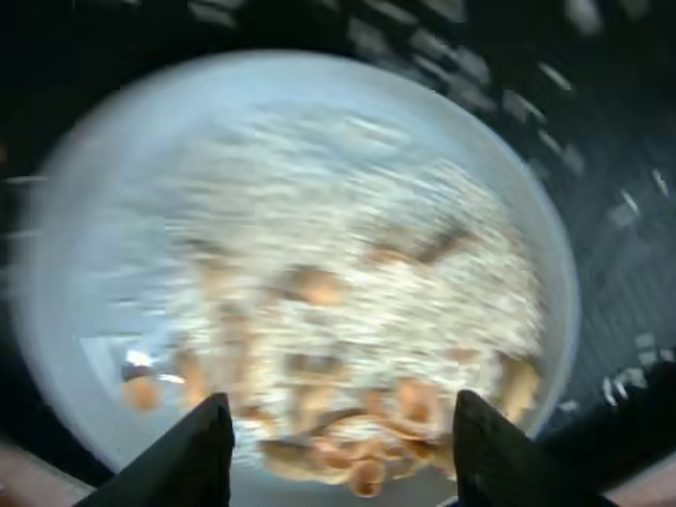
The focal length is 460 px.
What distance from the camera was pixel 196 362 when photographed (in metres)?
0.175

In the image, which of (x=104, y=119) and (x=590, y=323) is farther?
(x=590, y=323)

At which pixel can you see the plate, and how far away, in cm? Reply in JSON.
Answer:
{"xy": [106, 211], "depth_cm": 16.1}

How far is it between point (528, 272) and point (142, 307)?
0.469ft

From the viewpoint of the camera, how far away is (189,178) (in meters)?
0.155

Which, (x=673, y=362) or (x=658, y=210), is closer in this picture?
(x=658, y=210)

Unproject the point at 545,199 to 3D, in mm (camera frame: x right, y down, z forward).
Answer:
(72, -19, 156)

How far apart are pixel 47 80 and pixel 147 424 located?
0.441 feet

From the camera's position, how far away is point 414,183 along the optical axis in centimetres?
15.4

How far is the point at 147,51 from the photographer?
0.480ft

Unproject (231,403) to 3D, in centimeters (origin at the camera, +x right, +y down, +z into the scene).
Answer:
(-4.2, 5.9, 18.0)

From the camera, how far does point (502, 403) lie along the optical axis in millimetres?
186

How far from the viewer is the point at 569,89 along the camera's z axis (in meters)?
0.143

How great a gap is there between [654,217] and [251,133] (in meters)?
0.142

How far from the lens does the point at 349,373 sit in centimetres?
17.4

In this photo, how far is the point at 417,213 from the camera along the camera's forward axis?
6.16 inches

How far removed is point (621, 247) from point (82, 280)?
0.198 m
